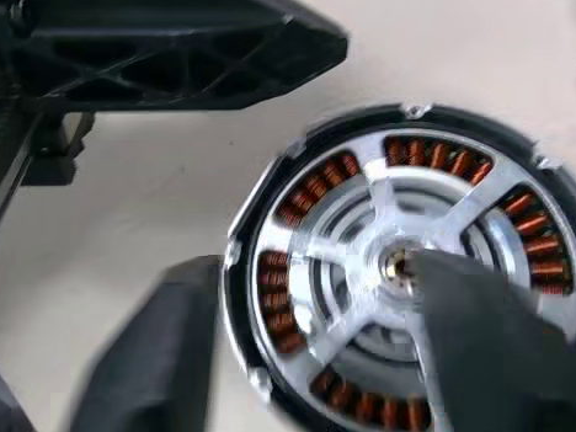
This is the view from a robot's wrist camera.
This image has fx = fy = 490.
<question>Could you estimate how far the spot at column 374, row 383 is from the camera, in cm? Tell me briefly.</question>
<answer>About 11.5 cm.</answer>
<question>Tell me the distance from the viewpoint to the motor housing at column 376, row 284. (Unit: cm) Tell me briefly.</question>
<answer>Approximately 11.4 cm.</answer>
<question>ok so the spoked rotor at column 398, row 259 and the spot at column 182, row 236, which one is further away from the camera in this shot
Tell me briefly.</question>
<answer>The more distant is the spot at column 182, row 236.</answer>
